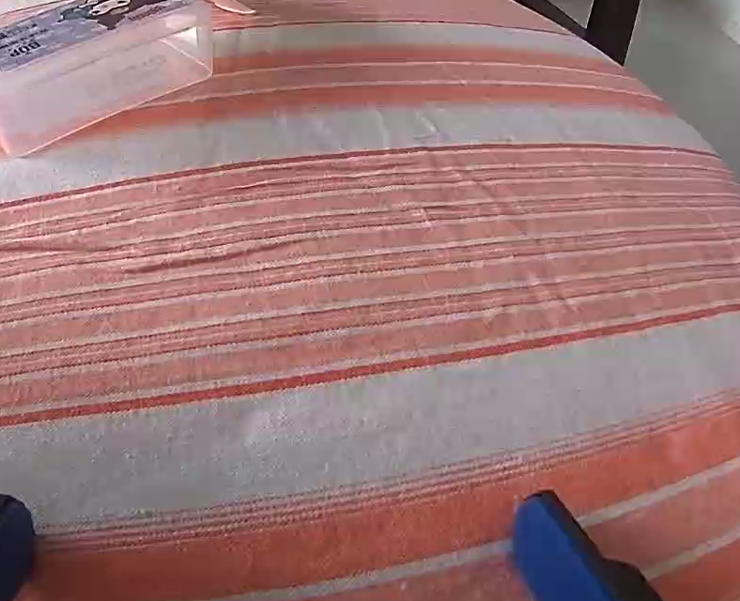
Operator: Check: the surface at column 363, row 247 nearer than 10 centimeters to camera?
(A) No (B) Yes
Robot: A
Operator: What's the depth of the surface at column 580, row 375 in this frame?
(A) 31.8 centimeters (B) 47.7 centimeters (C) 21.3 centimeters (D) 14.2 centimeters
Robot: D
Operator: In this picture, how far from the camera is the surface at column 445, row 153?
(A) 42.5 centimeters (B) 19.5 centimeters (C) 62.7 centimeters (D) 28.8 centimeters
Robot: B
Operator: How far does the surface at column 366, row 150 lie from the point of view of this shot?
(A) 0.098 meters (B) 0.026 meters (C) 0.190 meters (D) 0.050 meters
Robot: C
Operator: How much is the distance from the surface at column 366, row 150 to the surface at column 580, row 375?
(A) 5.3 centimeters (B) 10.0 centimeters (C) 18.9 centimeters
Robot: B
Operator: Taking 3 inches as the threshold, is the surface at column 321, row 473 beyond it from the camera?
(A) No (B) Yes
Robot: B
